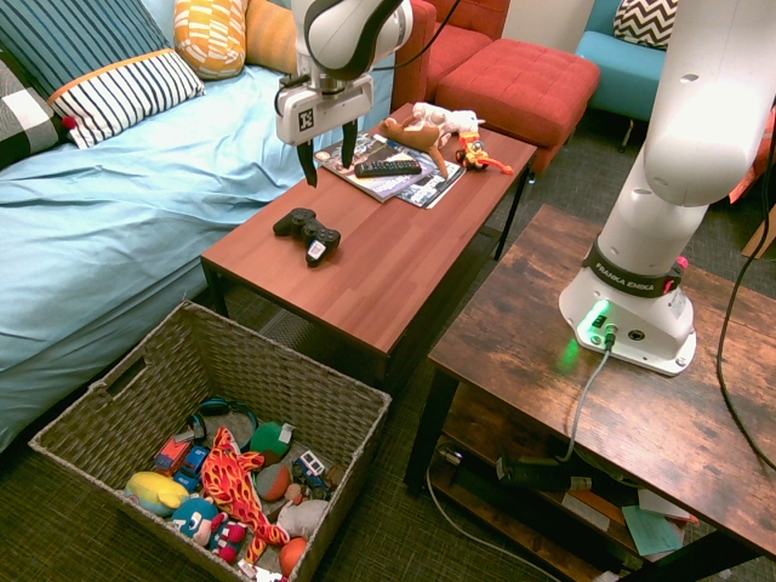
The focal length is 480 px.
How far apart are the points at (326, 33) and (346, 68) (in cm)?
4.5
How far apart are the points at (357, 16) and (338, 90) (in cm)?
20.7
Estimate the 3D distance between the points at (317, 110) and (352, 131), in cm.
10.8
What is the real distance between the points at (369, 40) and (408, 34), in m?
0.13
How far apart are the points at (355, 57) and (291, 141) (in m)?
0.20
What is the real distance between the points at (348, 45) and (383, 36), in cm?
6.2
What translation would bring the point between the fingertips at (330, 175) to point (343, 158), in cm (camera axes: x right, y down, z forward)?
2.4, -3.5, 1.3
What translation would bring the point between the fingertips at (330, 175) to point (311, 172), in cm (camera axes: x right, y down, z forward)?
-2.8, 0.8, -5.2
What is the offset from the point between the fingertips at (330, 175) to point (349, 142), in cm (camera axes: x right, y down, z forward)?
3.8, -5.5, -1.9
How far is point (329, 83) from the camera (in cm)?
72.9
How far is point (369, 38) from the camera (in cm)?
57.4
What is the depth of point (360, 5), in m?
0.55
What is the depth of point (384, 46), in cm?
62.9
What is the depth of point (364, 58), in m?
0.59
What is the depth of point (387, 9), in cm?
54.8
